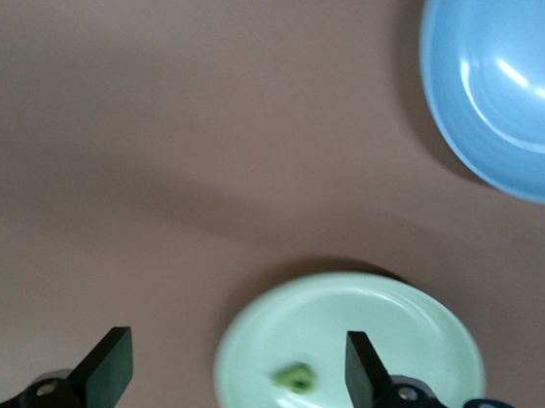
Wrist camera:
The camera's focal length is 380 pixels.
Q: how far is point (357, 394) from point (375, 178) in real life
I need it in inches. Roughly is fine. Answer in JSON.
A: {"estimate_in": 6}
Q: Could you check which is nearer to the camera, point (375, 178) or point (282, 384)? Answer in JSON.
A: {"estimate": "point (375, 178)"}
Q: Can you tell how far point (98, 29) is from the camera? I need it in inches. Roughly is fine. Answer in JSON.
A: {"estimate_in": 9}
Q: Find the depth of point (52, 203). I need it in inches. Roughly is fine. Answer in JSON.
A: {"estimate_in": 11}
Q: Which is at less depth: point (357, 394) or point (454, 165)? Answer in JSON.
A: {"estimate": "point (357, 394)"}
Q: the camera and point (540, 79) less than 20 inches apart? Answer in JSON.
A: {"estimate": true}
